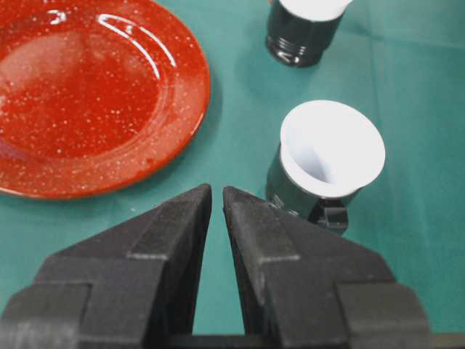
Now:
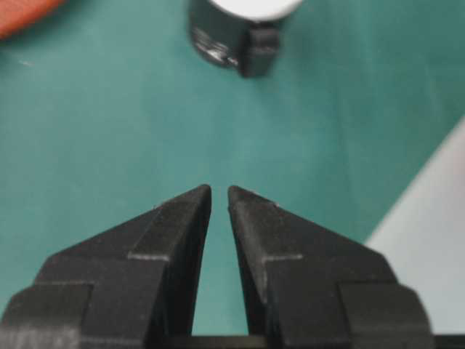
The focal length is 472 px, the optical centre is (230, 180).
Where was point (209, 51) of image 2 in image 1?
hidden
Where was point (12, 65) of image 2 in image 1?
[123, 209]
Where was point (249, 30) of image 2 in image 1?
[320, 206]
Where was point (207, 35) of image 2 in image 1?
[282, 202]
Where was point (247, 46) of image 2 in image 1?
[316, 217]
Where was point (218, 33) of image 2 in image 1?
[293, 202]
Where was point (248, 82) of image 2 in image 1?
hidden
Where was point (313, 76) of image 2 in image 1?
[371, 243]
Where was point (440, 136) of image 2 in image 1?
out of view
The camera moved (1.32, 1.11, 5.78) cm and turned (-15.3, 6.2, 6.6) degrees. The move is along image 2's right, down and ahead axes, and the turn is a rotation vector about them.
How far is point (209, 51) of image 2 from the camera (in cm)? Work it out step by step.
Same point in image 1: hidden, so can't triangulate
Depth by eye ≈ 33.6 cm
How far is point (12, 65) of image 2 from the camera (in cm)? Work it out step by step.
Same point in image 1: (123, 209)
Lens distortion: small
With the camera's turn undone = (123, 209) rotated by (15.3, -6.2, -6.6) degrees = (62, 97)
Disparity in x = 62 - 12 = 50 px
Pixels from centre = 62 - 230 = -168 px
Depth = (focal length · move right - pixels from centre · move ahead) / disparity = (472 · 1.32 - (-168) · 5.78) / 50 = (623.04 - (-971.04)) / 50 = 1594.08 / 50 = 31.9 cm
